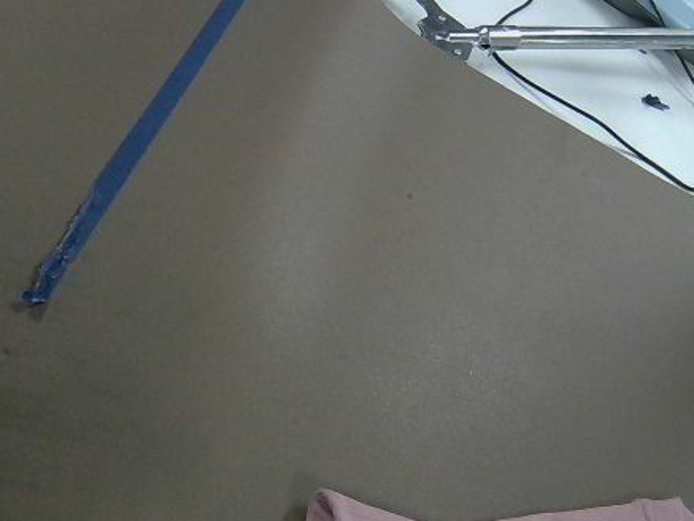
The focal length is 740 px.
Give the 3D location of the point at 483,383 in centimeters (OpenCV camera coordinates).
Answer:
(6.0, 5.4, 32.4)

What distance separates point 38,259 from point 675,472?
29.4cm

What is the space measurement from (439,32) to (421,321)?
337 mm

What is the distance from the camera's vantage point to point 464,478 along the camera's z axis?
29.6 cm

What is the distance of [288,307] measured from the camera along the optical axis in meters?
0.303

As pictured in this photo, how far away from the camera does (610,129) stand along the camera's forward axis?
0.650 meters

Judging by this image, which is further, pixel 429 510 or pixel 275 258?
pixel 275 258

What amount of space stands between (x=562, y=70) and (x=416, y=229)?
0.393m

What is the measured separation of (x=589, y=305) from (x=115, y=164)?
238 mm

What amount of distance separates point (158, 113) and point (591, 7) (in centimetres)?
56.9

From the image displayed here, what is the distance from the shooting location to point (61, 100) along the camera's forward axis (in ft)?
1.011

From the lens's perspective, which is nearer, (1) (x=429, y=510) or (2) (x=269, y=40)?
(1) (x=429, y=510)

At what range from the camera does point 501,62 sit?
0.640 m

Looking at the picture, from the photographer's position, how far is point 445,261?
1.151 ft

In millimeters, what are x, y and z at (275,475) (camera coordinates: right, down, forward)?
(-26, 78, 264)

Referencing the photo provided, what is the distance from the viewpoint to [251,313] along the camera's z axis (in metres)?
0.294

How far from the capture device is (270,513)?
25.7cm

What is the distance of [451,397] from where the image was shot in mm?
313

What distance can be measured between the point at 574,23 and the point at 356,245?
49.6cm

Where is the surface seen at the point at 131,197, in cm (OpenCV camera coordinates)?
(-8.7, -2.5, 29.8)

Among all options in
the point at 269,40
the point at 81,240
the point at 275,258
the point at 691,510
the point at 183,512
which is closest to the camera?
the point at 183,512

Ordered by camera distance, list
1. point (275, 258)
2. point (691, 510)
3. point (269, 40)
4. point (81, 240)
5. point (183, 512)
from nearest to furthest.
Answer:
point (183, 512), point (81, 240), point (275, 258), point (691, 510), point (269, 40)

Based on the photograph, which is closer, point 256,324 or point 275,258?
point 256,324
